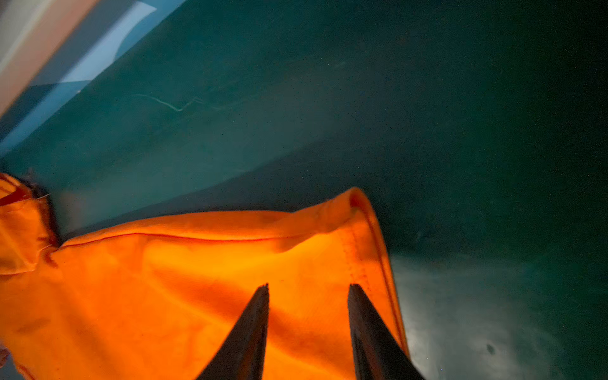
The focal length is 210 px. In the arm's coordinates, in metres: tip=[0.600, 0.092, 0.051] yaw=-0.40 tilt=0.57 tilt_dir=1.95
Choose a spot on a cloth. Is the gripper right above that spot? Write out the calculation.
Cloth: at (123, 304)
Spot straight below the gripper: (321, 272)
Gap right in the image ≈ -0.204 m
Gap up in the image ≈ -0.071 m
Image right, in the arm's axes = (cos(yaw), sin(yaw)) = (cos(-0.40), sin(-0.40)) = (0.921, -0.389)
Image up, in the arm's axes = (-sin(yaw), cos(yaw)) = (0.389, 0.921)
Move = gap right · image right + gap up · image up = -0.204 · (0.921, -0.389) + (-0.071) · (0.389, 0.921) = (-0.216, 0.014) m
Target = tip + move = (0.600, 0.092) + (-0.216, 0.014) = (0.384, 0.106) m
Distance to move = √((-0.216)² + 0.014²) = 0.216 m
Lined up (within 0.02 m)? 0.216 ≥ 0.02, so no
